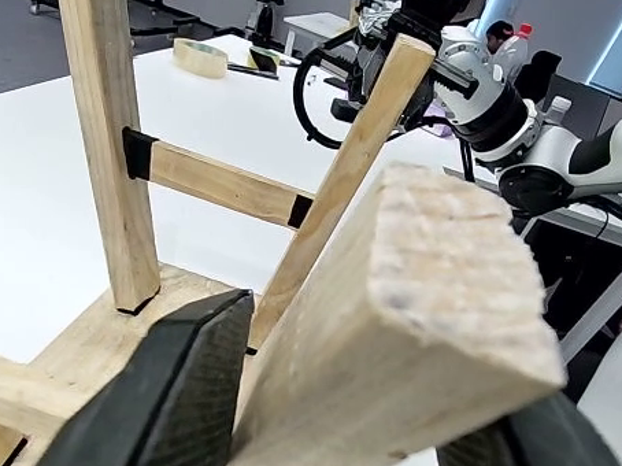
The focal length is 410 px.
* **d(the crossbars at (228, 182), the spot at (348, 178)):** 3.0 inches
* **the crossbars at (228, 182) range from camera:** 10.1 inches
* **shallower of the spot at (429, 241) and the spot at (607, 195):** the spot at (429, 241)
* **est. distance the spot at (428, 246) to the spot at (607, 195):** 17.2 inches
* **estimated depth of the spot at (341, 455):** 2.7 inches
